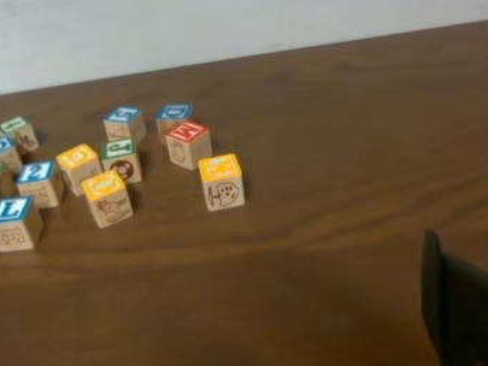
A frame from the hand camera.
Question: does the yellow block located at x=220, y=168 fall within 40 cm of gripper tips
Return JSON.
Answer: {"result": true}

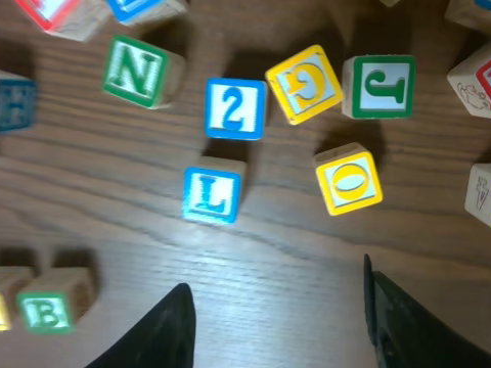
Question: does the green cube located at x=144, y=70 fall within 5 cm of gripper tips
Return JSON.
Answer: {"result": false}

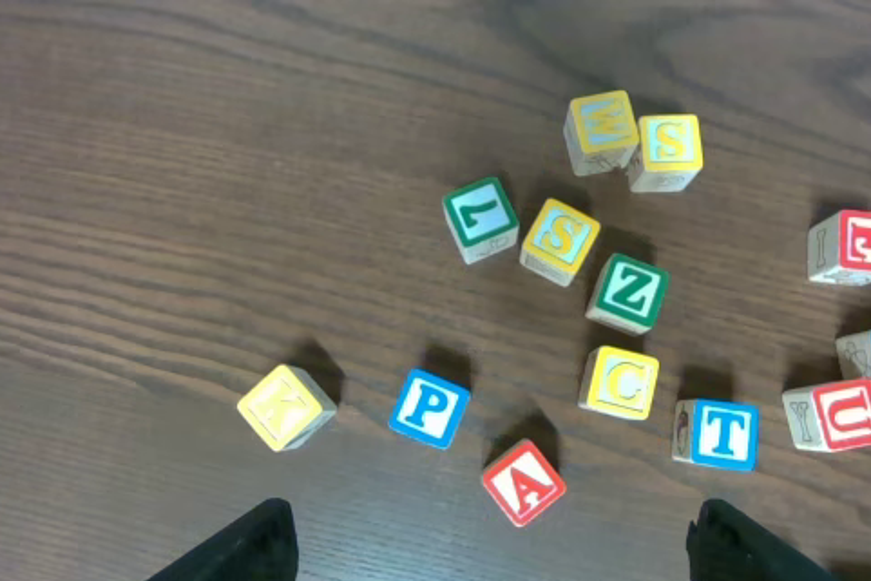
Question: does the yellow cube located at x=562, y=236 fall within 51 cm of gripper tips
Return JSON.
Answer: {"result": true}

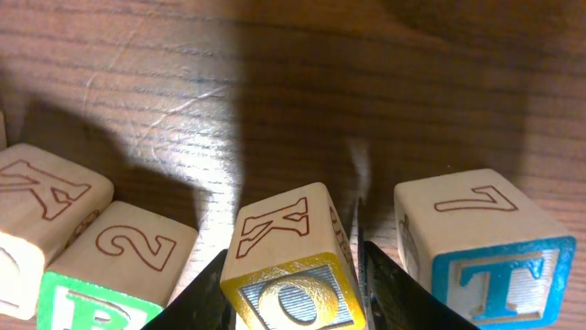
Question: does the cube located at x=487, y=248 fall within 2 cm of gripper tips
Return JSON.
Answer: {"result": false}

